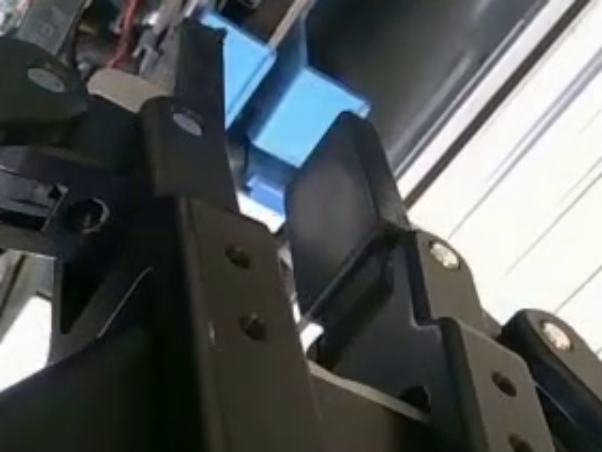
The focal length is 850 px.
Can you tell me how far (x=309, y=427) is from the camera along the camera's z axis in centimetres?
7.8

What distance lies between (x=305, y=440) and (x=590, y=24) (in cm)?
33.8

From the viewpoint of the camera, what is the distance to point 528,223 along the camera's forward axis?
0.429 meters

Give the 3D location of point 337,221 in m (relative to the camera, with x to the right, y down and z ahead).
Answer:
(0.006, -0.001, 0.143)

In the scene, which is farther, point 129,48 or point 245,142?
point 129,48

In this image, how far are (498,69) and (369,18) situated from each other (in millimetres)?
106

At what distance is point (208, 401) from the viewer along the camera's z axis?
7.4 cm

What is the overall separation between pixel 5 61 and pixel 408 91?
0.518 ft

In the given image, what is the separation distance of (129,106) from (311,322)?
4.4 cm

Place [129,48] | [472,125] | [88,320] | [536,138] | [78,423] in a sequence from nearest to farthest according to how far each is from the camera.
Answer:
1. [78,423]
2. [88,320]
3. [472,125]
4. [129,48]
5. [536,138]

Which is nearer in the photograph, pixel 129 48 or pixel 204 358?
pixel 204 358

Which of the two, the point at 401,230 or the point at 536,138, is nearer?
the point at 401,230

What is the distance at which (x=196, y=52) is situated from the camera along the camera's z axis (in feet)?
0.461

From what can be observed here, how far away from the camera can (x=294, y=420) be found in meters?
0.077

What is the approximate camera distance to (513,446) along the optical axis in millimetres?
93

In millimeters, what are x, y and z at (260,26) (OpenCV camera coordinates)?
(-10, -50, 212)

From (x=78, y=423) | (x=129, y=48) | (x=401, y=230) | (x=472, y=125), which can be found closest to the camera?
(x=78, y=423)

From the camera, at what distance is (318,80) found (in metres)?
0.216

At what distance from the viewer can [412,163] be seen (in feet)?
0.725

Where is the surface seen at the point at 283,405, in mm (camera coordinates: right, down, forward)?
(-2, 16, 78)

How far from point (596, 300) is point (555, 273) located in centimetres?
3.0

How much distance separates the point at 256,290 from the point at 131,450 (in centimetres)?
2.2

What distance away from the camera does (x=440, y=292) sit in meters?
0.116
